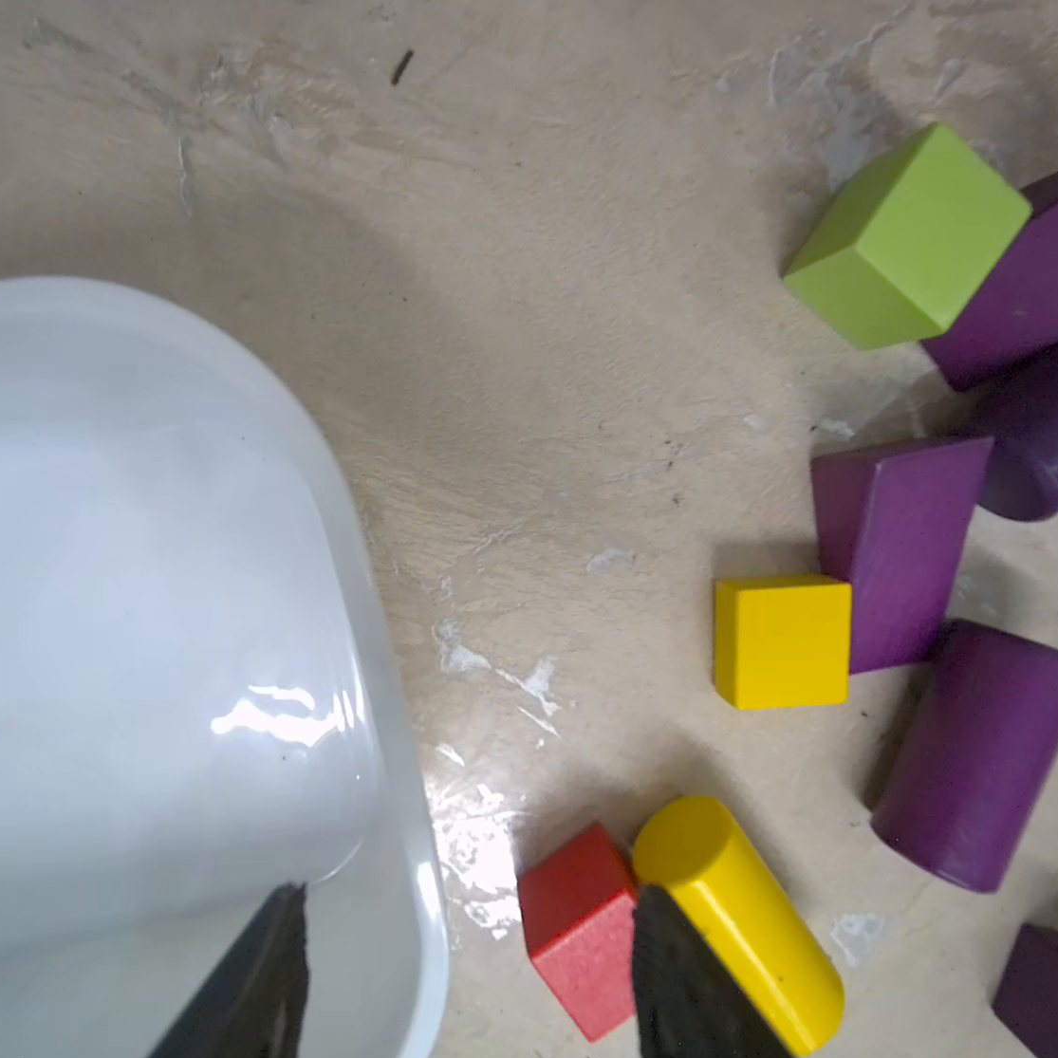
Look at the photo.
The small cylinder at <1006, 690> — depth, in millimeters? 157mm
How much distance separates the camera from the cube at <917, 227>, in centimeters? 13.7cm
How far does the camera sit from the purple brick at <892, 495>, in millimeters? 152mm
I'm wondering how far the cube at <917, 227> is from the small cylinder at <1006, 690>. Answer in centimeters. 10.6cm
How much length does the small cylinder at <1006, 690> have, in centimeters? 5.9cm
